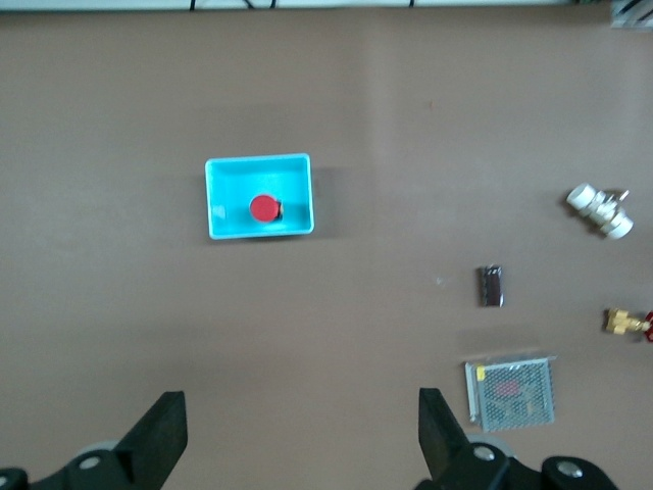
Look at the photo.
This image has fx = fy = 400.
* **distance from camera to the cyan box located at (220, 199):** 59 centimeters
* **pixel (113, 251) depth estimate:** 61 centimeters
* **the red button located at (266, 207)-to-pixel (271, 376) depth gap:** 8 centimeters
